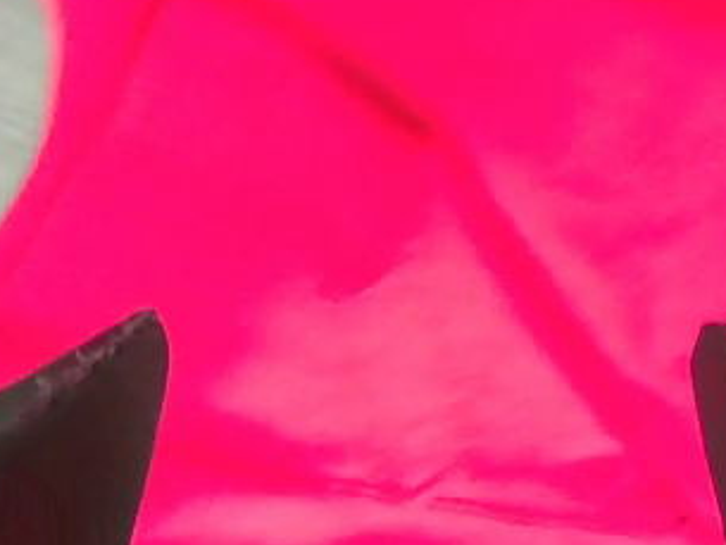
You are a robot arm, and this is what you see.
What's the range from the camera to the surface at 665,412? Give it in inches. Just the number. 11.3
How far into the scene is the surface at 408,70, counting from the camera? Give it in inches. Just the number. 9.6
What's the camera's distance to the surface at 591,284? Give it in inches. Just the number. 10.6
distance from the surface at 155,477 to the surface at 408,70? Give it in inches. Just the number. 6.2
Seen from the camera, which is farther off, the surface at 282,184 or the surface at 705,508? surface at 705,508
